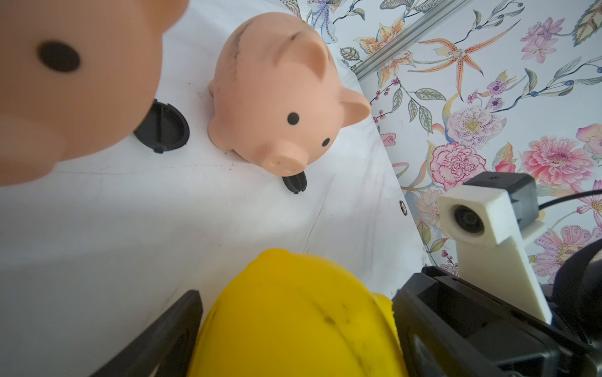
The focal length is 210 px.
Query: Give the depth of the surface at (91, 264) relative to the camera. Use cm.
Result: 9.8 cm
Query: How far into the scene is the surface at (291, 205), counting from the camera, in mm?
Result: 223 mm
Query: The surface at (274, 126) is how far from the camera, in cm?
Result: 13.4 cm
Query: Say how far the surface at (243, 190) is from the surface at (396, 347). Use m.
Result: 0.142 m
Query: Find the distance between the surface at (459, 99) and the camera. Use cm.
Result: 61.4 cm
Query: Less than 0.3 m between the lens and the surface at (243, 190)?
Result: yes
